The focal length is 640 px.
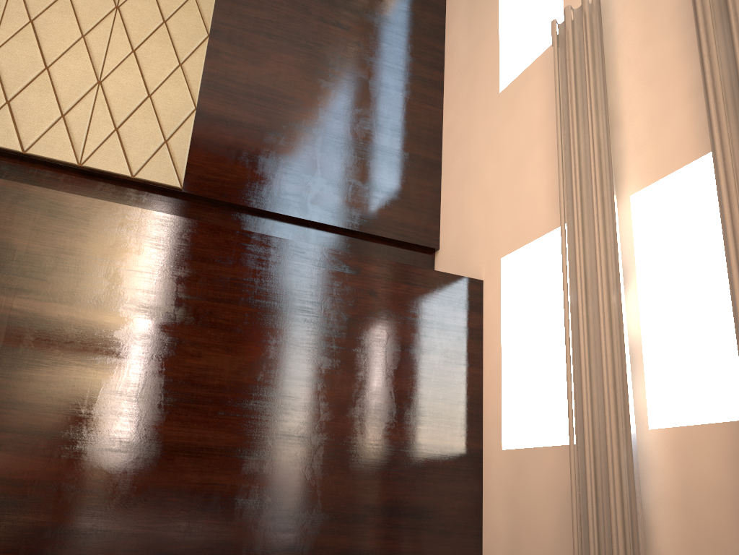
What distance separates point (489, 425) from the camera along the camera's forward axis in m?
3.69

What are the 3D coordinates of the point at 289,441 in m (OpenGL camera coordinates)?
(-0.41, -0.84, -3.28)

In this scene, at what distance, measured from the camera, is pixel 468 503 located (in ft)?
11.7

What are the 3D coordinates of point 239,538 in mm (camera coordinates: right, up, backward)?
(-623, -1248, -3060)

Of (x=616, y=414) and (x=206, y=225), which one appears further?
(x=206, y=225)

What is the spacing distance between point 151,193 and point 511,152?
228 centimetres

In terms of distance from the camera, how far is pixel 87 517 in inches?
112

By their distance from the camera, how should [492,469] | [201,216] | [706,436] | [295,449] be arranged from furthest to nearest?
[201,216] > [492,469] > [295,449] > [706,436]

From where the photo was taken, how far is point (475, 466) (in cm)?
366

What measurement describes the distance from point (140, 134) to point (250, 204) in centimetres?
80

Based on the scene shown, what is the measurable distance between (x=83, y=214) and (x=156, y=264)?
43 centimetres

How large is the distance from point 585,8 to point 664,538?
2589 mm

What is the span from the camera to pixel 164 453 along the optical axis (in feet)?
9.96

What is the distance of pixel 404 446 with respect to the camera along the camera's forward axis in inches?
139

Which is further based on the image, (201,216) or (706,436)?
(201,216)

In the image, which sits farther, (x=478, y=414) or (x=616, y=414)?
(x=478, y=414)

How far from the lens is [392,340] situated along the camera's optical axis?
3.68m

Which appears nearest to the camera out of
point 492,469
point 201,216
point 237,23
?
point 492,469

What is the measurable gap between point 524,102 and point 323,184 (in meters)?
1.44

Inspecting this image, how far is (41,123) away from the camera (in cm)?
380

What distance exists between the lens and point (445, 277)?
3945mm

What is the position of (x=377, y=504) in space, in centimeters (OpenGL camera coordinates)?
(4, -120, -337)

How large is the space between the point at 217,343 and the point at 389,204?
1855mm
